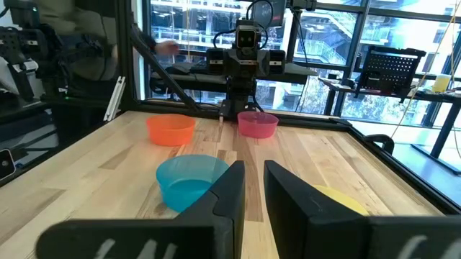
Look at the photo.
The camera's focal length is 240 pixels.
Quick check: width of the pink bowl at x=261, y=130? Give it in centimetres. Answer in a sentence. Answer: The span of the pink bowl at x=261, y=130 from edge to edge is 10.7 cm.
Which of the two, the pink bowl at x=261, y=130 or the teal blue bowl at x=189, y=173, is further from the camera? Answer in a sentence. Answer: Out of the pink bowl at x=261, y=130 and the teal blue bowl at x=189, y=173, the one further from the camera is the pink bowl.
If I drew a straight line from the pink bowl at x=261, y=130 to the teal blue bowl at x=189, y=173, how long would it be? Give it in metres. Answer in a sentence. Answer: The distance separating the pink bowl at x=261, y=130 and the teal blue bowl at x=189, y=173 is roughly 0.289 m.
